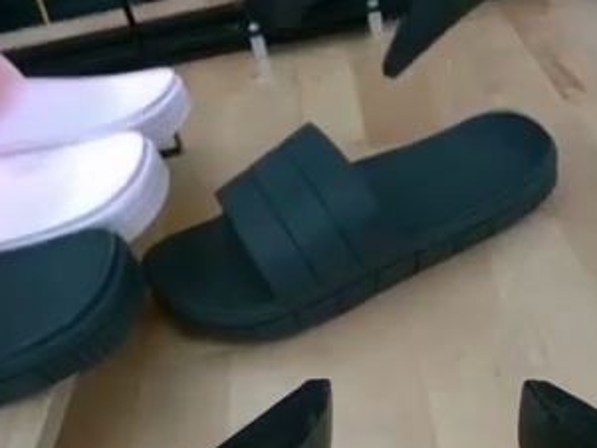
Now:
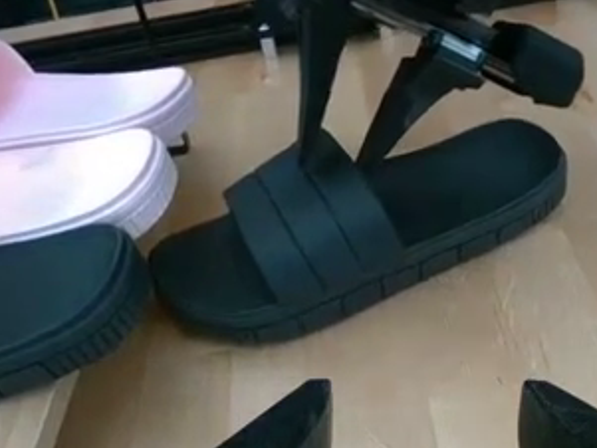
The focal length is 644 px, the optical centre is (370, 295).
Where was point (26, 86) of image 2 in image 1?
[17, 92]
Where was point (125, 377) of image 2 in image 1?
[124, 381]
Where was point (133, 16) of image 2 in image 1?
[122, 19]
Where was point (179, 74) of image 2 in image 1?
[169, 75]
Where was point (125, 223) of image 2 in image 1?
[118, 226]
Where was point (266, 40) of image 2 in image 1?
[256, 39]
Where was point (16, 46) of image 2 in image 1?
[6, 52]
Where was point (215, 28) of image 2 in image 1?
[205, 29]
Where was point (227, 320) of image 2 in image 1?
[223, 320]
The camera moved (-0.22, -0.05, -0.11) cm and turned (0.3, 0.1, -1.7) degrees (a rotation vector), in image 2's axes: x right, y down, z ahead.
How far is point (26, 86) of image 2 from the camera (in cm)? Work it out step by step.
Match in image 1: (17, 92)
Lens distortion: small
Without the rotation = (17, 92) rotated by (-0.3, -0.1, 1.7) degrees = (22, 85)
Disparity in x = 22 - 26 = -4 px, too small to triangulate
Depth by eye ≈ 42.4 cm
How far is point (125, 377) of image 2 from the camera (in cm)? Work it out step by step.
Match in image 1: (124, 381)
Lens distortion: small
Without the rotation = (124, 381) rotated by (-0.3, -0.1, 1.7) degrees = (120, 377)
Disparity in x = 120 - 125 = -5 px, too small to triangulate
Depth by eye ≈ 33.0 cm
